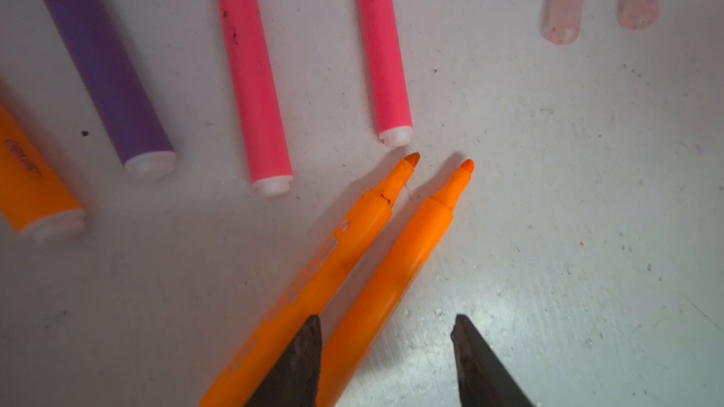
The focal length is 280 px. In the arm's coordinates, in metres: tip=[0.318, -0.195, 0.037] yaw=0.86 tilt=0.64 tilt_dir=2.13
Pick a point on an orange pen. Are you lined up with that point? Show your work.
Orange pen: at (347, 349)
Spot straight below the gripper: (376, 319)
Offset right in the image ~ -0.012 m
Offset up in the image ~ -0.009 m
Image right, in the arm's axes = (cos(yaw), sin(yaw)) = (cos(0.86), sin(0.86)) = (0.652, 0.758)
Image up, in the arm's axes = (-sin(yaw), cos(yaw)) = (-0.758, 0.652)
Move = offset right * image right + offset up * image up = -0.012 * (0.652, 0.758) + (-0.009) * (-0.758, 0.652) = (-0.001, -0.015) m
Goal = tip + move = (0.318, -0.195) + (-0.001, -0.015) = (0.317, -0.210) m
Distance to move = sqrt((-0.001)**2 + (-0.015)**2) = 0.015 m
Lined up (within 0.02 m)? 0.015 < 0.02, so yes
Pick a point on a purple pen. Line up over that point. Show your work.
Purple pen: at (86, 30)
Spot straight below the gripper: (376, 319)
Offset right in the image ~ -0.105 m
Offset up in the image ~ 0.099 m
Image right, in the arm's axes = (cos(yaw), sin(yaw)) = (cos(0.86), sin(0.86)) = (0.652, 0.758)
Image up, in the arm's axes = (-sin(yaw), cos(yaw)) = (-0.758, 0.652)
Move = offset right * image right + offset up * image up = -0.105 * (0.652, 0.758) + 0.099 * (-0.758, 0.652) = (-0.144, -0.015) m
Goal = tip + move = (0.318, -0.195) + (-0.144, -0.015) = (0.174, -0.210) m
Distance to move = sqrt((-0.144)**2 + (-0.015)**2) = 0.145 m
Lined up already (within 0.02 m)? 0.145 >= 0.02, so no
